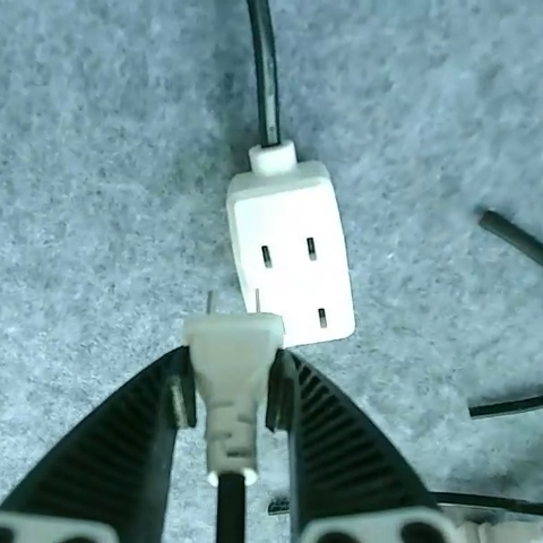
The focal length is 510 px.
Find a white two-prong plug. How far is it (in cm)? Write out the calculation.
Pixel: (232, 341)
Opposite edges: (233, 315), (233, 472)
Size in pixels = 472 - 315 = 157 px
True size ~ 3.6 cm
Depth = focal length * true size / size in pixels = 510 * 3.6 / 157 = 11.7 cm
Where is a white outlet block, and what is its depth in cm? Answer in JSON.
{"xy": [291, 266], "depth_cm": 13.8}
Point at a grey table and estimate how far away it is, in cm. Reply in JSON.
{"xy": [8, 170], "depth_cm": 15.5}
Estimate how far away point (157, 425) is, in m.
0.10
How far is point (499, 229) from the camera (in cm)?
14.3
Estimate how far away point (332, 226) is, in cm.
13.3
